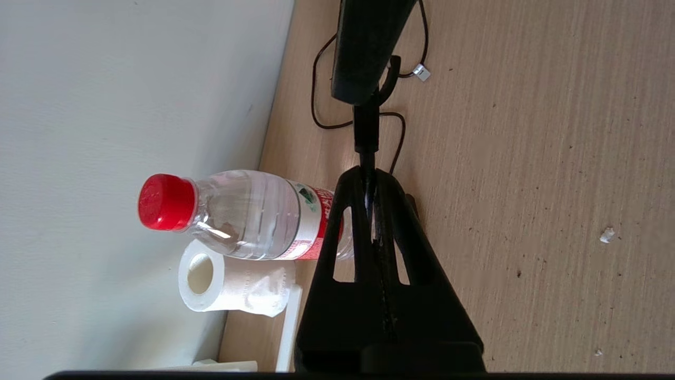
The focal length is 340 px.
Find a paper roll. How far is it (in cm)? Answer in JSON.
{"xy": [223, 283], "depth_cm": 33.2}
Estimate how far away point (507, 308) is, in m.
0.28
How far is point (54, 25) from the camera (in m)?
0.30
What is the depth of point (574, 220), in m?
0.26
